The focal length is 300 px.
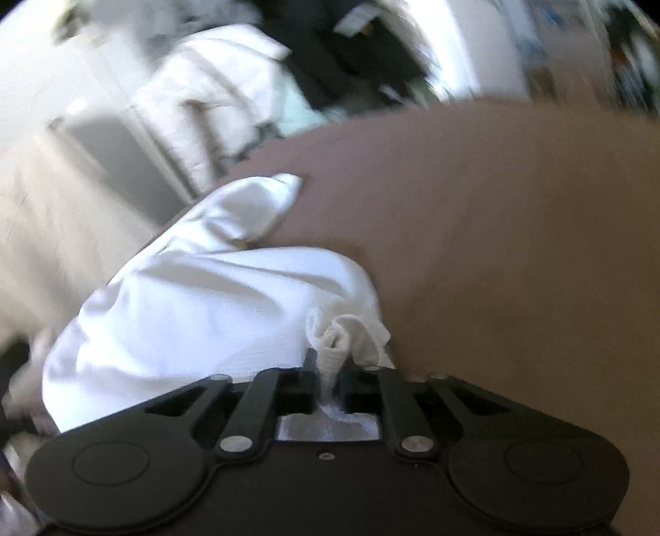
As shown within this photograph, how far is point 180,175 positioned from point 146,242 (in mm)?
314

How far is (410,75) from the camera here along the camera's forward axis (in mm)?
1420

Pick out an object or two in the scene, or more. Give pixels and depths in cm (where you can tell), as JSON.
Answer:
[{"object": "white garment", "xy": [198, 313]}, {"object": "brown bench", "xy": [515, 230], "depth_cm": 19.8}]

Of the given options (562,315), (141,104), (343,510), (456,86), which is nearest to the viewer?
(343,510)

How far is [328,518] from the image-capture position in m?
0.04

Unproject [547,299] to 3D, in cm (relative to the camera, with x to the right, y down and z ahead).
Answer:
(13.2, 0.8, 14.9)

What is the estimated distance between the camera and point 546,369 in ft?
0.41

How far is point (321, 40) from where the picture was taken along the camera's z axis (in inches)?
40.07

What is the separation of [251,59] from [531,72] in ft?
8.78

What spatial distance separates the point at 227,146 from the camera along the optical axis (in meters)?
1.04

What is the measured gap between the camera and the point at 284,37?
93.7 centimetres

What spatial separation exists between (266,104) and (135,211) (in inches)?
23.83

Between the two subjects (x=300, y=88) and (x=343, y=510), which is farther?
(x=300, y=88)

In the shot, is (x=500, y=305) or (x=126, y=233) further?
(x=126, y=233)

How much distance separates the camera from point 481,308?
168mm

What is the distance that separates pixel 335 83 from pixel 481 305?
4.138ft

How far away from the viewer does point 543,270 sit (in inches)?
6.46

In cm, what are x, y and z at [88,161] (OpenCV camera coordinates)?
(-77.9, -41.1, 73.8)
